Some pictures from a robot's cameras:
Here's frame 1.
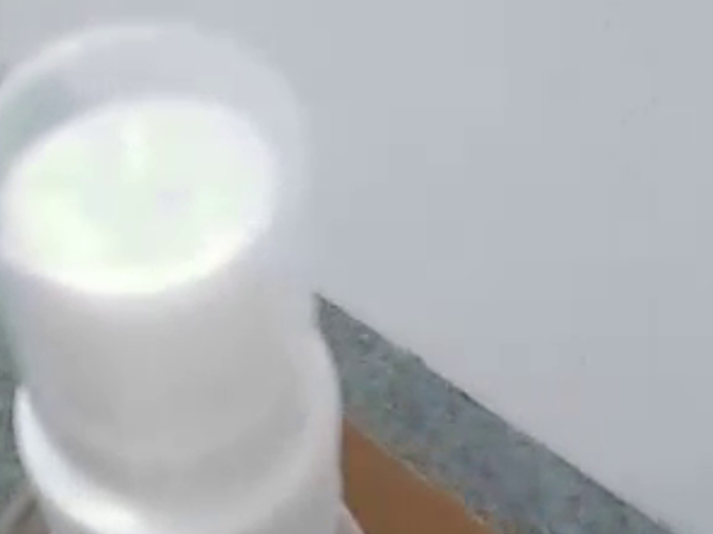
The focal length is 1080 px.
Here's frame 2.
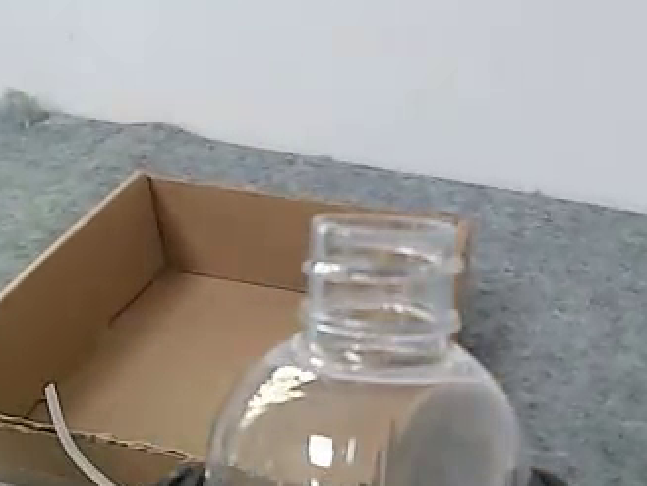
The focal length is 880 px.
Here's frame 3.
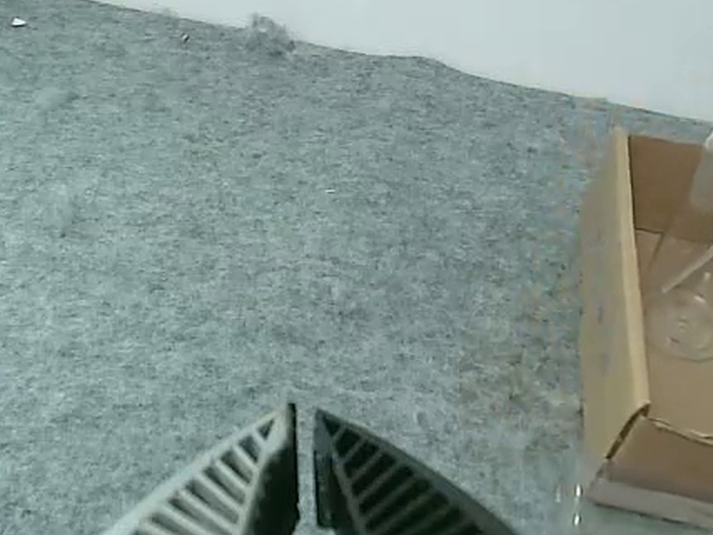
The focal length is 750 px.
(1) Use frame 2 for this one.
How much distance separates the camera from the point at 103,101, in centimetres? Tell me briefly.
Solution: Roughly 57.7 centimeters.
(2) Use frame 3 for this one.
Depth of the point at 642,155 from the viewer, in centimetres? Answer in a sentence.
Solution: It's roughly 36.9 centimeters from the lens.
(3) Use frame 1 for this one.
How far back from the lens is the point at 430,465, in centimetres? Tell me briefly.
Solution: About 40.2 centimeters from the camera.
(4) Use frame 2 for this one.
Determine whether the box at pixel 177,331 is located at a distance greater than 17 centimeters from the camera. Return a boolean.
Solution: true
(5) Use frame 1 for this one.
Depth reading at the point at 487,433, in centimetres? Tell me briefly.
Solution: Close to 42.6 centimeters.
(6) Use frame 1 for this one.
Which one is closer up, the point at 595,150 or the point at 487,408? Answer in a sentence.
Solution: The closer one is the point at 595,150.
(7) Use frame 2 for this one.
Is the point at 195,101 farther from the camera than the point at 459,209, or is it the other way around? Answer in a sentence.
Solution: The farther one is the point at 195,101.
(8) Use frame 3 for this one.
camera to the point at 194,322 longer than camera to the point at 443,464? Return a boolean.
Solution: true
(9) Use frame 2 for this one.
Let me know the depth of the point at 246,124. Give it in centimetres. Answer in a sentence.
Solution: It's 54.3 centimeters away.
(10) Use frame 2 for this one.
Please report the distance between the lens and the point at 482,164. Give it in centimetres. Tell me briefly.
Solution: Roughly 49.4 centimeters from the viewpoint.
